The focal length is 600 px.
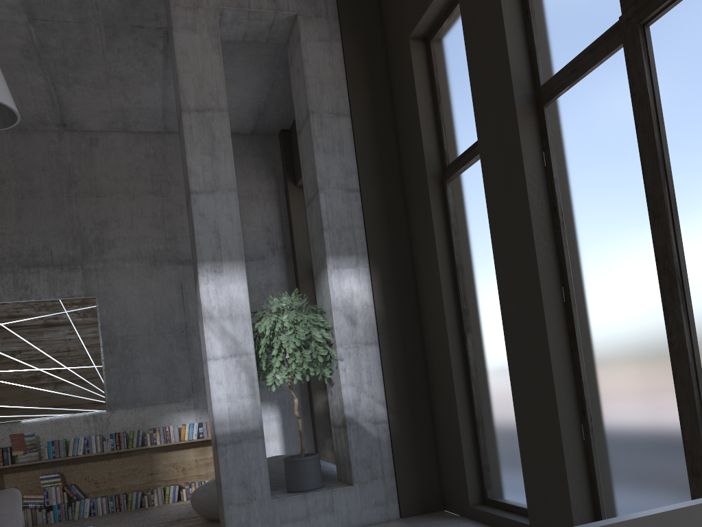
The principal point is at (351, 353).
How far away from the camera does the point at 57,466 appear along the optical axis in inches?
303

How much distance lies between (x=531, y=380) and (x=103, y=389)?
5.91 meters

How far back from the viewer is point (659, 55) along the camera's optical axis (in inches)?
123

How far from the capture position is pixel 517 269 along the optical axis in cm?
414

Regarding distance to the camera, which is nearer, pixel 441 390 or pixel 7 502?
pixel 7 502

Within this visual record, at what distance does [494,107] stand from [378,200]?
5.46 feet

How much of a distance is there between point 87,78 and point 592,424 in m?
6.60

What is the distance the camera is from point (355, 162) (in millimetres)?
5642

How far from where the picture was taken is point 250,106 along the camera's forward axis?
26.4 ft

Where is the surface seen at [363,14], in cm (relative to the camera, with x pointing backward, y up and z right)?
(-581, 328, 12)

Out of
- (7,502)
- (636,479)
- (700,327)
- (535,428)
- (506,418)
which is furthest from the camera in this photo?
(506,418)

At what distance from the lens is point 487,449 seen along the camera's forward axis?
16.9ft

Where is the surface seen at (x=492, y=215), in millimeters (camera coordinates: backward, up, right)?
(-4368, 1004, 1028)

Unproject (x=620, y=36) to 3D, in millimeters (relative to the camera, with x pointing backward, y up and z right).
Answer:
(-3307, 1745, 1484)

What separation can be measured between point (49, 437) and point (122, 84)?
4459 mm

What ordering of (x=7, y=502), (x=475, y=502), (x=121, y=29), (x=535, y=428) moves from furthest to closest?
(x=121, y=29) → (x=475, y=502) → (x=535, y=428) → (x=7, y=502)

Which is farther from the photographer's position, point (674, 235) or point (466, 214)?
point (466, 214)

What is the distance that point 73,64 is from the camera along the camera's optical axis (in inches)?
261

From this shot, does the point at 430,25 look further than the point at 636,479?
Yes

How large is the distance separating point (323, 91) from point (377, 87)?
1.81 ft

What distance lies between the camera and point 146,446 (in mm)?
7766

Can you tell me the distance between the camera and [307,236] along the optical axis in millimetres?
8826

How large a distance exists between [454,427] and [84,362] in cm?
516
